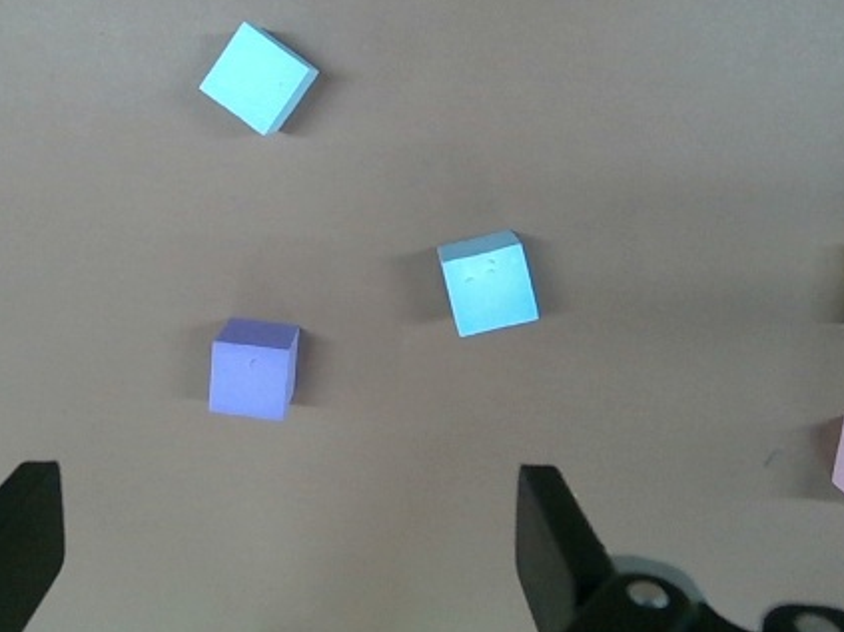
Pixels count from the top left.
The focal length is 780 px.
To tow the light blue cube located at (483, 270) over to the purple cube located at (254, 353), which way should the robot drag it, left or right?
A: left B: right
A

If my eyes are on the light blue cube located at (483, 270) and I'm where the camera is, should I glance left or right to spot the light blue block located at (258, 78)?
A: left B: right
A

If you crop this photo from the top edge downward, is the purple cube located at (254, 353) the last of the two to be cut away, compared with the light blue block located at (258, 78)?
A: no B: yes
B

